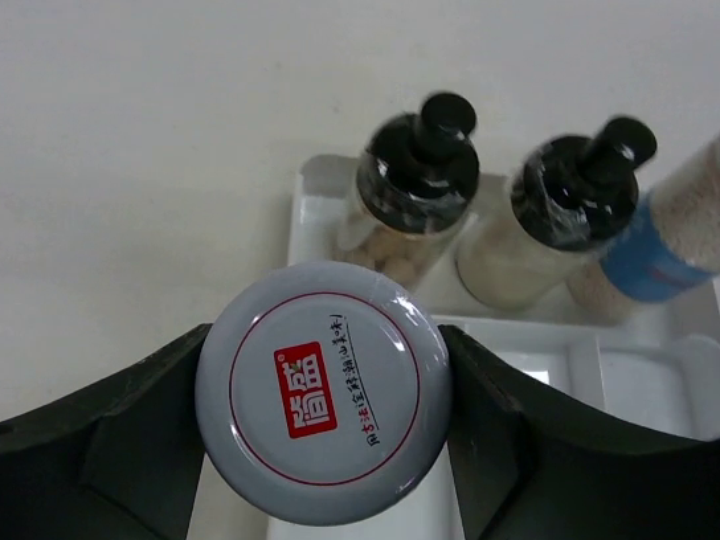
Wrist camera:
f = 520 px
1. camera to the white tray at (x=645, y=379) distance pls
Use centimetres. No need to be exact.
It's 34 cm away.
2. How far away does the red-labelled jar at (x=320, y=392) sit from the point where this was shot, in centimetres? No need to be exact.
Estimated at 12 cm.
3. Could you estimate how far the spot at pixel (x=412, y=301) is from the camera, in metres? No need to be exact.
Depth: 0.13 m.
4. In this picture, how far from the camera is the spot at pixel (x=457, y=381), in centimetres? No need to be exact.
Close to 12 cm.
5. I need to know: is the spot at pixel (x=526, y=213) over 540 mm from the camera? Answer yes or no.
no
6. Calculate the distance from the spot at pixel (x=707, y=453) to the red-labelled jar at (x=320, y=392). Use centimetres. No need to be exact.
About 9 cm apart.
